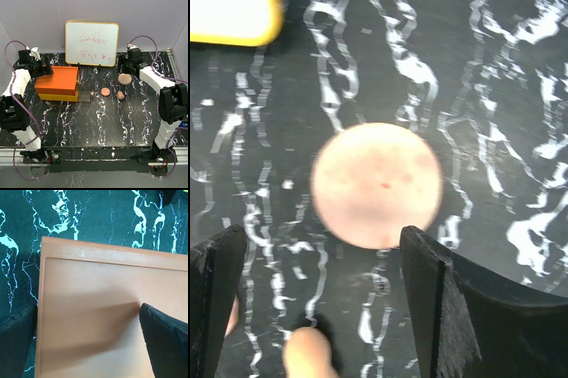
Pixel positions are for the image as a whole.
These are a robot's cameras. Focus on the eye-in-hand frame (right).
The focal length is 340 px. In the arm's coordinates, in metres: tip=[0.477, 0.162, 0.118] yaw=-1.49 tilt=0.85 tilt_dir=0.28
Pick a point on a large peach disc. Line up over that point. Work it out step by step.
Large peach disc: pixel (376, 185)
Where the gripper would land: (353, 212)
Error right in the picture ≈ 0.016 m
Error up in the picture ≈ 0.019 m
Picture right, in the arm's axes = (cos(yaw), sin(yaw)) = (cos(-1.49), sin(-1.49)) = (0.081, -0.997)
Picture up, in the arm's axes = (-sin(yaw), cos(yaw)) = (0.997, 0.081)
Move = error right · picture right + error up · picture up = 0.016 · (0.081, -0.997) + 0.019 · (0.997, 0.081) = (0.020, -0.014) m
New position = tip + move = (0.477, 0.162) + (0.020, -0.014) = (0.497, 0.148) m
Distance to move = √(0.020² + (-0.014)²) = 0.024 m
Lined up before moving (within 0.02 m)? 0.024 ≥ 0.02, so no
